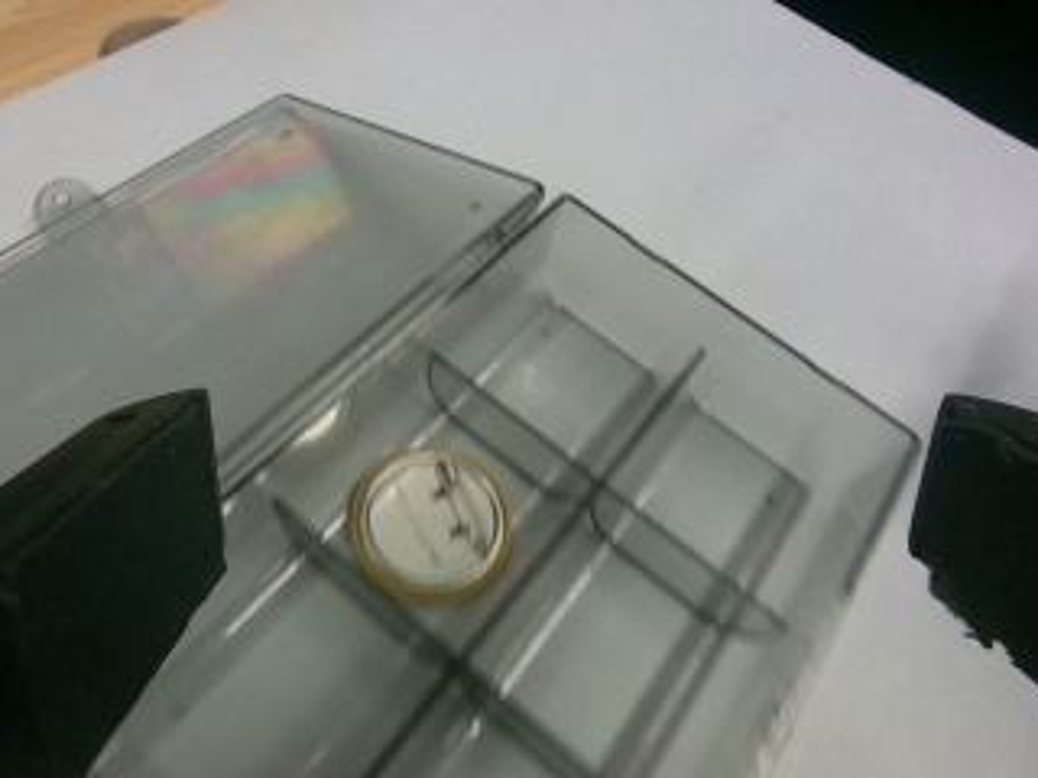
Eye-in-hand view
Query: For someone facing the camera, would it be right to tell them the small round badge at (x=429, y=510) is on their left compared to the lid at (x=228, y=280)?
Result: Yes.
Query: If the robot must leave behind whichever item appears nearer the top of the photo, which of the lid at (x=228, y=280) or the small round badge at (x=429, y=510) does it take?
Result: The small round badge.
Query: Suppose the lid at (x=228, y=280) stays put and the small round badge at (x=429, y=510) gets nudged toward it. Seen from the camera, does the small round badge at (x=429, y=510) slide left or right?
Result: Left.
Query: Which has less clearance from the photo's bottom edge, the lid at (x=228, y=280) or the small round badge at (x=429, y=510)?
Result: The small round badge.
